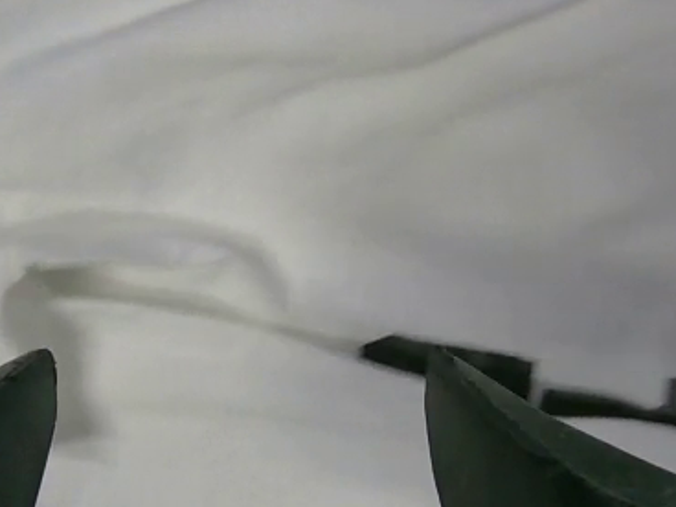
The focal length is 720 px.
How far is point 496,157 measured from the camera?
0.672ft

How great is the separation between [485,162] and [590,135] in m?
0.027

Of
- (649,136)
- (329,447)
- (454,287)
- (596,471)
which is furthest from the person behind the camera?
(329,447)

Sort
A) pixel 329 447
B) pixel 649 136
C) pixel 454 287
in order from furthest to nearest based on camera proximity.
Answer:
pixel 329 447, pixel 454 287, pixel 649 136

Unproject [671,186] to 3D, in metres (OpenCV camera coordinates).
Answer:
(0.087, -0.017, 0.199)

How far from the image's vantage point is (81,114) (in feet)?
0.741

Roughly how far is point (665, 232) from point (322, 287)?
0.097 meters

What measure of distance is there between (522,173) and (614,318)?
0.049 meters

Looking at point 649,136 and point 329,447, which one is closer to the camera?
point 649,136

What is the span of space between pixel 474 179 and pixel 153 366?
125 millimetres

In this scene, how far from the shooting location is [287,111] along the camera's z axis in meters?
0.212

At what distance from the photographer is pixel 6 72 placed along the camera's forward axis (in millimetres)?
227

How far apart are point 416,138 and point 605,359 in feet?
0.275

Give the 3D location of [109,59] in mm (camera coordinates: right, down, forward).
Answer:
(-71, -60, 218)

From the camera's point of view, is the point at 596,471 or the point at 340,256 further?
the point at 340,256

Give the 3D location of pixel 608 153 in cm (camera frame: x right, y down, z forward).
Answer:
(7.1, -2.6, 19.9)

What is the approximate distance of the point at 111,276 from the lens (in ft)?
0.791

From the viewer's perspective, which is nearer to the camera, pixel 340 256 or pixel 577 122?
pixel 577 122

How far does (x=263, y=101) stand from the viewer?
0.698 feet

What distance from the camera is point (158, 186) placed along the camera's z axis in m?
0.228

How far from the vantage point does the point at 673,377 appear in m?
0.213

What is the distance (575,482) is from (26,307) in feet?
0.720

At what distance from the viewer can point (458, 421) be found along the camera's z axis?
0.403 feet
